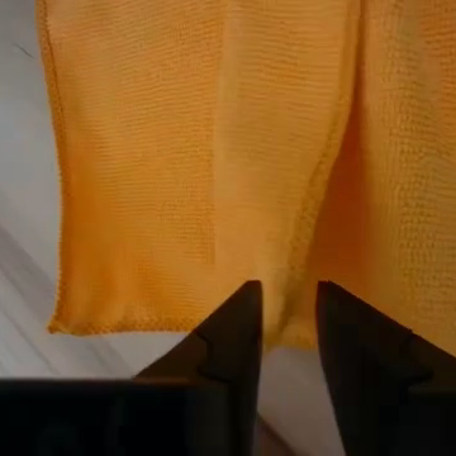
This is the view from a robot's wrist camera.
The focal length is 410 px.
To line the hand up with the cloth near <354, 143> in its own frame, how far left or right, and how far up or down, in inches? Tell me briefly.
Go 0.7 inches to the right and 1.5 inches up.

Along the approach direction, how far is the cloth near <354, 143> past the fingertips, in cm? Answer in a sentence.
The fingertips would draw level with the cloth near <354, 143> after a forward move of 2.2 centimeters.

